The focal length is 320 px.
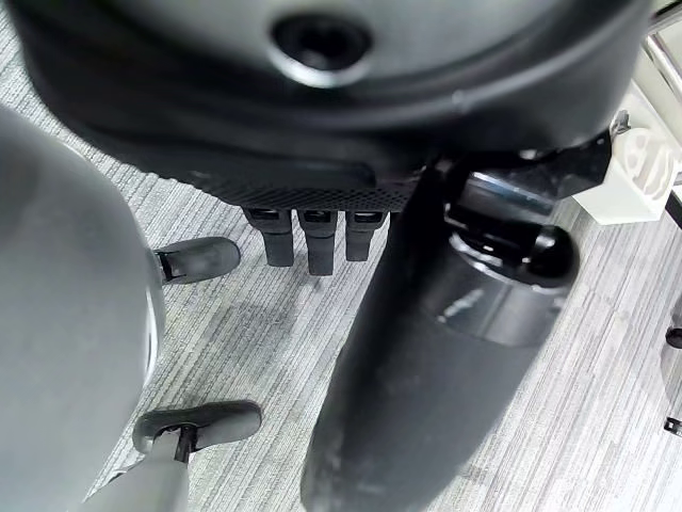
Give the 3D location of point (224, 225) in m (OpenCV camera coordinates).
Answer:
(-0.239, -0.080, 0.589)

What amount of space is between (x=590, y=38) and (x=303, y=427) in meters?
0.736

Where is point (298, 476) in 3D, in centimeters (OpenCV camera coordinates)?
(-11.6, 43.2, 67.0)

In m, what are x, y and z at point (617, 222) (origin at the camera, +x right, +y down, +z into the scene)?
(0.664, -0.118, 0.802)

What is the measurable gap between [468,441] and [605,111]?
0.070 m

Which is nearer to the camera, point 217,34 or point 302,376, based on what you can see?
point 217,34

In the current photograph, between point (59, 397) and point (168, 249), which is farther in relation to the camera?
point (168, 249)

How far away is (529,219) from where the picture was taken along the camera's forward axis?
0.203 feet

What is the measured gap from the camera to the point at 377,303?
7.2cm

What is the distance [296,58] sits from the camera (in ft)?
0.153

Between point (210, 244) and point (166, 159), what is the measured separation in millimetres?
519

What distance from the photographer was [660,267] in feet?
3.042

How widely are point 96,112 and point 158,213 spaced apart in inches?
23.09

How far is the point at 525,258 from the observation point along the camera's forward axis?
0.202ft

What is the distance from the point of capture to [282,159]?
0.061m

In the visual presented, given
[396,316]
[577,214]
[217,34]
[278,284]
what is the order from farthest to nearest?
1. [577,214]
2. [278,284]
3. [396,316]
4. [217,34]

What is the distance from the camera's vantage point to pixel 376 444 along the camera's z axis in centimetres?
7.7

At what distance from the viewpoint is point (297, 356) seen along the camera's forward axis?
65.7 cm

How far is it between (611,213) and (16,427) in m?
1.044

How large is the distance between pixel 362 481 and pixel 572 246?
74mm

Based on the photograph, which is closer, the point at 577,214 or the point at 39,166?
the point at 39,166

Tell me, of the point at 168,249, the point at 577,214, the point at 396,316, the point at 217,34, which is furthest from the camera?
the point at 577,214

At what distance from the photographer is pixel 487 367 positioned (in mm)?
63
